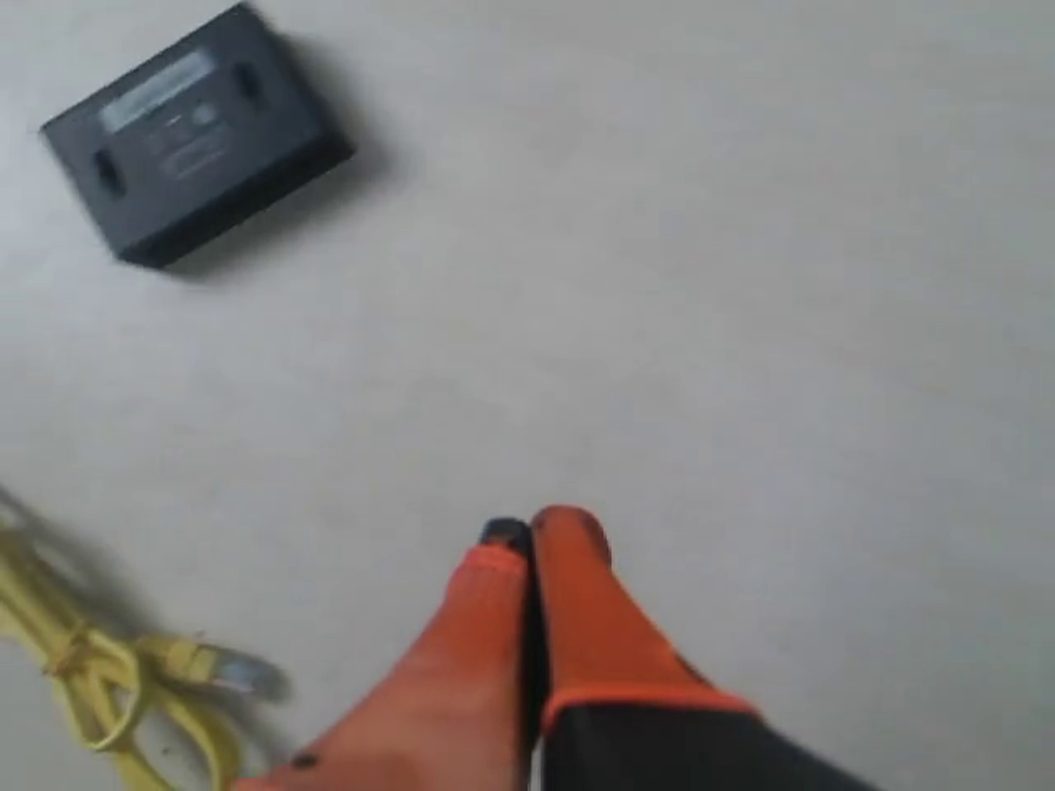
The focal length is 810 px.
From the viewpoint of this photo, the black network box is 0.257 m away.
Tip to tip, the black network box measures about 0.080 m.
